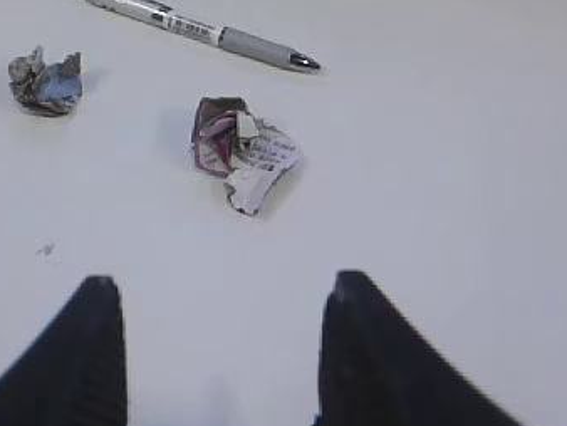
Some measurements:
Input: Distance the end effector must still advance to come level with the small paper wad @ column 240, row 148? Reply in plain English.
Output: The forward distance from the fingertips along the approach axis to the small paper wad @ column 240, row 148 is 0.249 metres.
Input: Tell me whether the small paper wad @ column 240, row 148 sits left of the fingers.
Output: No
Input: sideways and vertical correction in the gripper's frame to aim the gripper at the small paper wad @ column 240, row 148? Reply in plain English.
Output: The sideways and vertical offset from the gripper's axis to the small paper wad @ column 240, row 148 is 0.015 metres to the right and 0.098 metres down.
